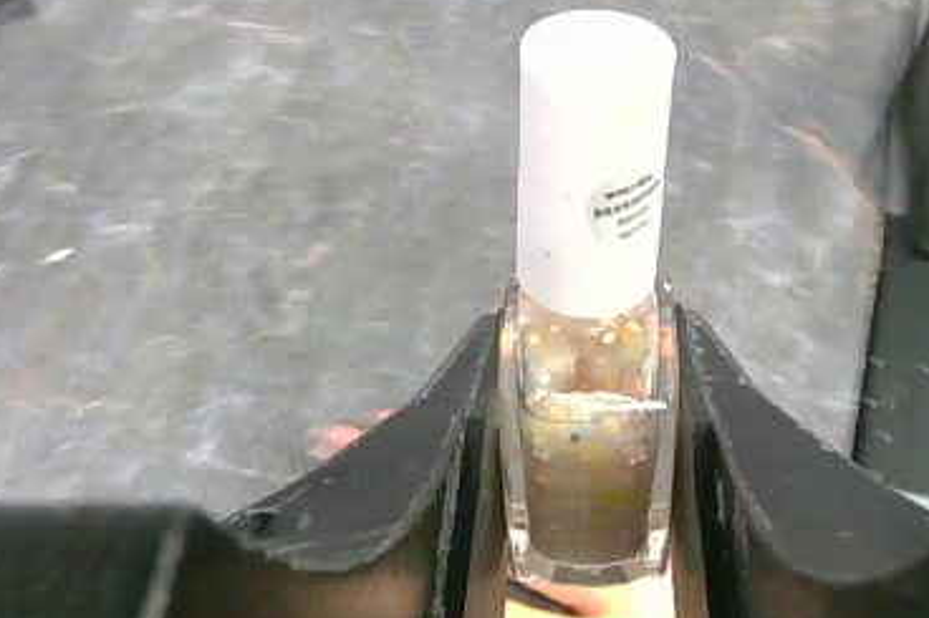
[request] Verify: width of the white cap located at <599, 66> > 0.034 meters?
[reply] no
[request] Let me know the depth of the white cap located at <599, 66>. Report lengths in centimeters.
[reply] 9.6 centimeters
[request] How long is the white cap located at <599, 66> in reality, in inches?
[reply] 1.3 inches
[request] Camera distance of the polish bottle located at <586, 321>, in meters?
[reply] 0.111 meters
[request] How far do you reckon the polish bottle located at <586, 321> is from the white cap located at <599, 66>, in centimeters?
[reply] 3.0 centimeters
